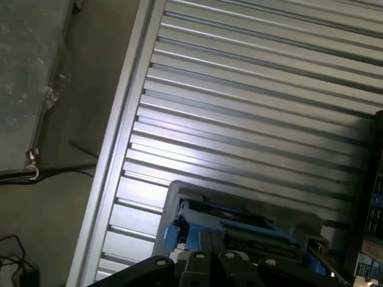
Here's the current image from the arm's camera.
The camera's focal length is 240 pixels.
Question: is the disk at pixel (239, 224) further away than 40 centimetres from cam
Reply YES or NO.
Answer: NO

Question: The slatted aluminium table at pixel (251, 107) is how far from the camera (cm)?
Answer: 33.2

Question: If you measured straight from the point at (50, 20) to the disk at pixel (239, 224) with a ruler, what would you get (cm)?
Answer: 126.3

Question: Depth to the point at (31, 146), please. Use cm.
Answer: 107.5

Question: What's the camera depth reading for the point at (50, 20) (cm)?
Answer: 106.1

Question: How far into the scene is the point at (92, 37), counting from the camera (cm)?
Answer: 120.6

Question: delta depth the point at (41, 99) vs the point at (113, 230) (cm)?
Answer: 71.7

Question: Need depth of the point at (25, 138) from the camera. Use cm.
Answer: 106.0

